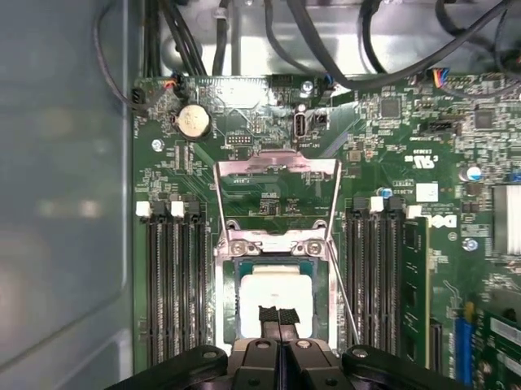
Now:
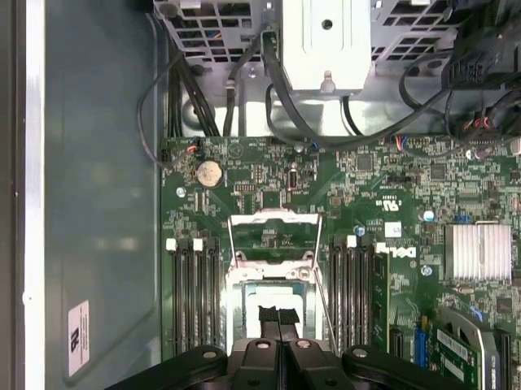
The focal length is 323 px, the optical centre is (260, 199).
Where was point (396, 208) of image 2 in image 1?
[430, 165]
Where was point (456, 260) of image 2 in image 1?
[510, 230]
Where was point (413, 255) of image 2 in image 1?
[453, 225]
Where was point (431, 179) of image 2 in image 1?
[476, 128]
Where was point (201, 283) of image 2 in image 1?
[183, 260]
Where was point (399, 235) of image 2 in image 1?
[435, 199]
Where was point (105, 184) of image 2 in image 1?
[34, 103]
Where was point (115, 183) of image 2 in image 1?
[54, 109]
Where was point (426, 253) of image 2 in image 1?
[470, 223]
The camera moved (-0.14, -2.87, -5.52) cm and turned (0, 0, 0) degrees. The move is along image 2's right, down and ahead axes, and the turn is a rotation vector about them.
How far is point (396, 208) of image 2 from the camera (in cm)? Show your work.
Match in image 1: (430, 165)
Lens distortion: small
Without the rotation = (430, 165) rotated by (0, 0, 0) degrees = (430, 165)
Shift in y = 165 - 208 = -43 px
Pixels from centre = 165 - 199 = -34 px
Depth = (focal length · move down - pixels from centre · move ahead) / shift = (323 · (-2.87) - (-34) · (-5.52)) / (-43) = (-927.01 - 187.68) / (-43) = -1114.69 / (-43) = 25.9 cm
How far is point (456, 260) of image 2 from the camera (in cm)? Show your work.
Match in image 1: (510, 230)
Lens distortion: small
Without the rotation = (510, 230) rotated by (0, 0, 0) degrees = (510, 230)
Shift in x = 510 - 456 = 54 px
Pixels from centre = 510 - 260 = 250 px
Depth = (focal length · move right - pixels from centre · move ahead) / shift = (323 · (-0.14) - 250 · (-5.52)) / 54 = (-45.22 - (-1380)) / 54 = 1334.78 / 54 = 24.7 cm
